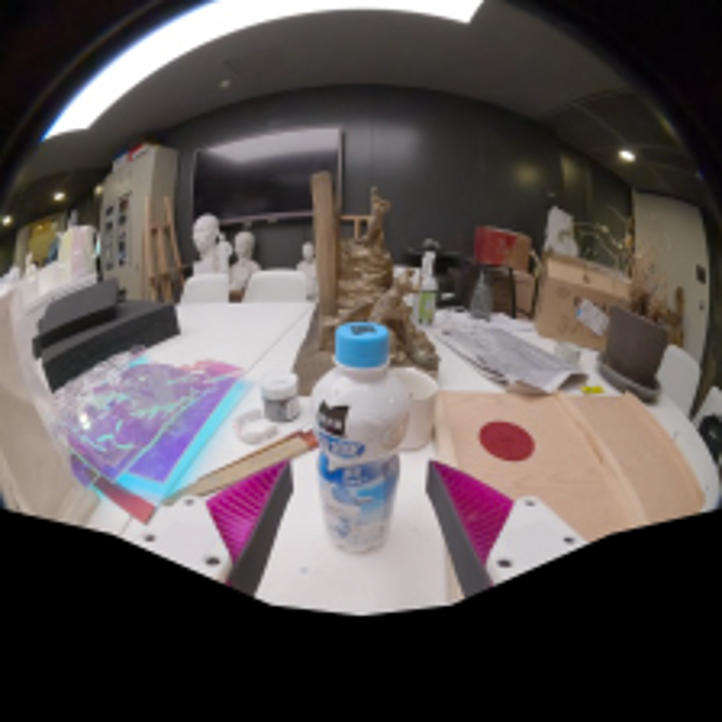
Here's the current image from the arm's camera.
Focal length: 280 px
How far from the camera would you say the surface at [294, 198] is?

2.12 m

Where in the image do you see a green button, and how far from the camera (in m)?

I don't see a green button.

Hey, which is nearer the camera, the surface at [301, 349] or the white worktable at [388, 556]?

The white worktable at [388, 556]

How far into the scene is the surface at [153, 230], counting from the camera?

1.93 m

